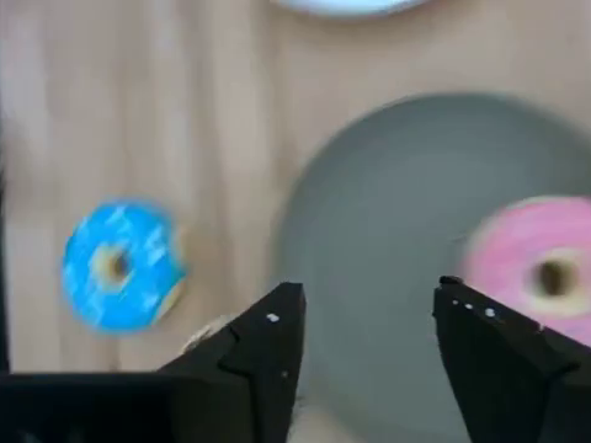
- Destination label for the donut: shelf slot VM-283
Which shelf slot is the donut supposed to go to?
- Slot VM-283
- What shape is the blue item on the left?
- It is a round ring with a hole in the middle.
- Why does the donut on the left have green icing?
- The icing on the left donut is actually blue, not green.
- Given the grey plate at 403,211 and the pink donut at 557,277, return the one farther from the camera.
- The grey plate
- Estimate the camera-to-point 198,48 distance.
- 275 millimeters
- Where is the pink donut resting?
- The pink donut is on the grey plate.
